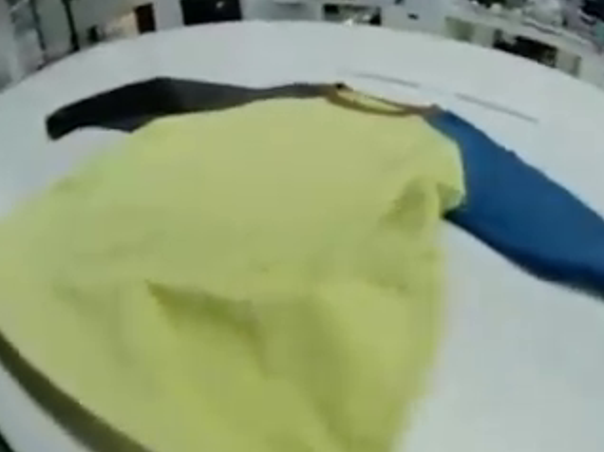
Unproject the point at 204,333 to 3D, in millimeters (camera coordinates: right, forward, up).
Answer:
(-46, 178, -49)

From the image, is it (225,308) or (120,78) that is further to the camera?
(120,78)

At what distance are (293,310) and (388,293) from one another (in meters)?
0.050

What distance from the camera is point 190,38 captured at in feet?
3.605

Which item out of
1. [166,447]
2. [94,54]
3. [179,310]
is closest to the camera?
[166,447]

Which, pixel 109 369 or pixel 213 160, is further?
pixel 213 160

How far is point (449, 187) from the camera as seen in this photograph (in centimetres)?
27.0

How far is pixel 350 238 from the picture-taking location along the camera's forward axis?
0.234m

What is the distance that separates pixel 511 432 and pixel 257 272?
0.482ft

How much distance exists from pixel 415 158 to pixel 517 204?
88mm

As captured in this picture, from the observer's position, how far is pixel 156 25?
117.34 inches

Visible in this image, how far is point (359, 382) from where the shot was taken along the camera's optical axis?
149 millimetres

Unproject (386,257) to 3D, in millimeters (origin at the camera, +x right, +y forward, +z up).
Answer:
(46, 214, -16)

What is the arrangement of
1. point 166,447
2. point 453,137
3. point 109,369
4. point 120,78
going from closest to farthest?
point 166,447 < point 109,369 < point 453,137 < point 120,78

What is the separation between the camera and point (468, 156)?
0.329 metres

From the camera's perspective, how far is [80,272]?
22.4 centimetres

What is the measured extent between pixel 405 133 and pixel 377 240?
174 millimetres

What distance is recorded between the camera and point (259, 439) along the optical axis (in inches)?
5.13

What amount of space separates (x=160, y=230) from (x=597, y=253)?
0.294m

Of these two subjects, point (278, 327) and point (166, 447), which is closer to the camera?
point (166, 447)

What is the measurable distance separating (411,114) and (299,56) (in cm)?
37.7

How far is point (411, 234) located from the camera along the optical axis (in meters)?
0.229

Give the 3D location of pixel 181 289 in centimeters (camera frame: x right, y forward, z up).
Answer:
(-6.3, 20.0, -3.1)
